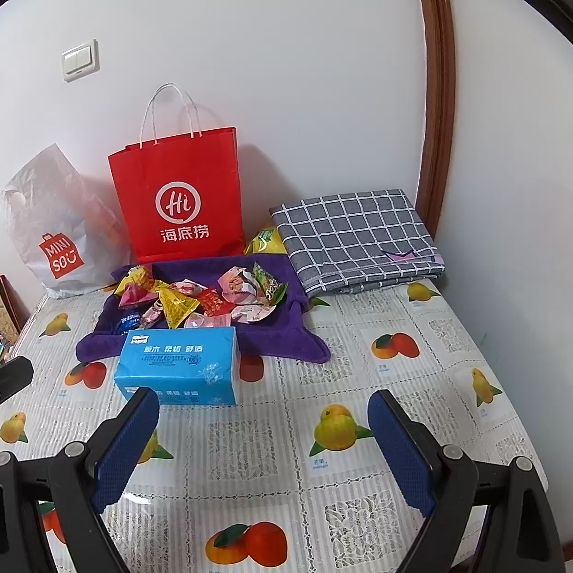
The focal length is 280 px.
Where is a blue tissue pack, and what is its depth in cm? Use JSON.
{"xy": [180, 365], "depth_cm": 32.5}
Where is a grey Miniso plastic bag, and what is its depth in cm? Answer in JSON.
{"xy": [57, 236], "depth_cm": 43.1}
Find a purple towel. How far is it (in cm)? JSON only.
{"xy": [286, 340], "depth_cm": 39.1}
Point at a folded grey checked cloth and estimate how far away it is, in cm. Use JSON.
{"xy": [355, 238], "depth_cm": 55.6}
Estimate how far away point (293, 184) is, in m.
0.599
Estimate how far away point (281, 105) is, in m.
0.476
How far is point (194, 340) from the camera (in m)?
0.354
